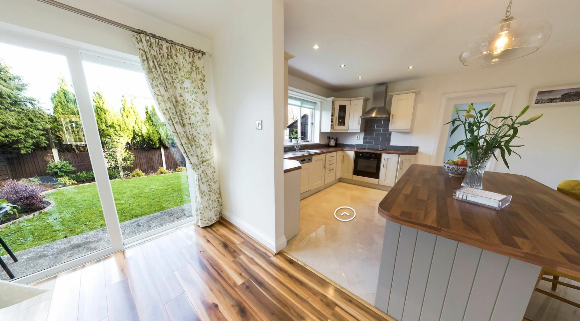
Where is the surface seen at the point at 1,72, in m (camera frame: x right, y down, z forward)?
(-2.07, -0.63, 1.17)

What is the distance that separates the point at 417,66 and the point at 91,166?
4.45m

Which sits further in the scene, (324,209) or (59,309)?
(324,209)

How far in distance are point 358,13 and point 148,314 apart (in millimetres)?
2980

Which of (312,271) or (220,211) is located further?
(220,211)

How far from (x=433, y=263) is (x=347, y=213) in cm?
162

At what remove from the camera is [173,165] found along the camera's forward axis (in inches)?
81.5

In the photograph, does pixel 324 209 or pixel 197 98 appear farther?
pixel 324 209

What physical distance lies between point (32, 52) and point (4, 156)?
2.70 ft

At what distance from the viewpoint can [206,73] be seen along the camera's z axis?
2.03 metres

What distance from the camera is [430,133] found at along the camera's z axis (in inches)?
129

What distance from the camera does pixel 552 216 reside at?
852 millimetres

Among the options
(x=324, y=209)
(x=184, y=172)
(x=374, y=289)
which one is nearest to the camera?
(x=374, y=289)

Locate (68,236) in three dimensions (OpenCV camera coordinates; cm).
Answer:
(-204, 71, 151)

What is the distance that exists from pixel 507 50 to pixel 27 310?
13.1 feet

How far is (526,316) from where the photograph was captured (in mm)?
1111

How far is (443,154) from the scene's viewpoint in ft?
10.7

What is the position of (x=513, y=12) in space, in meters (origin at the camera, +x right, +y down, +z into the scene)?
(2.05, -1.36, 1.50)

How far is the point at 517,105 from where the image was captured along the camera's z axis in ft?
8.48

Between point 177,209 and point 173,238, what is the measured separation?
40 centimetres

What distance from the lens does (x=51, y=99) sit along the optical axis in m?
1.34

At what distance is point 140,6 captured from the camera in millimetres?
1453

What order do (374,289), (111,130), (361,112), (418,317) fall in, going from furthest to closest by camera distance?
1. (361,112)
2. (111,130)
3. (374,289)
4. (418,317)
